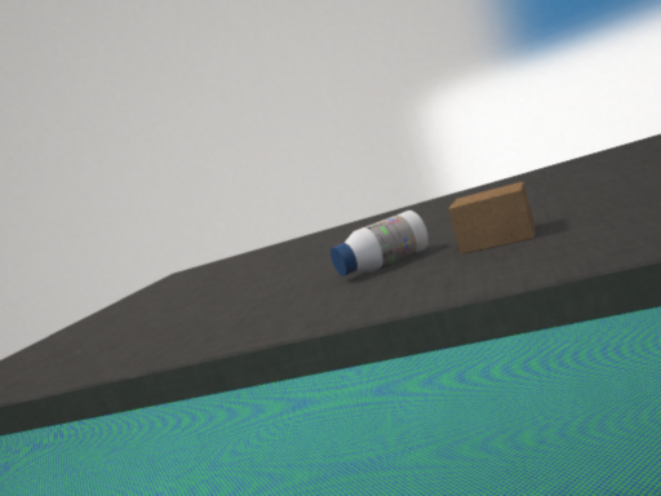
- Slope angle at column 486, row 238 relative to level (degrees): 90
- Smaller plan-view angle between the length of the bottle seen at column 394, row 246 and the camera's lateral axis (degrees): 24
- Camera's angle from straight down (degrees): 82
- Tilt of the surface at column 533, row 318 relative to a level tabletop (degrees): 90
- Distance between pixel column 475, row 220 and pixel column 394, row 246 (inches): 3
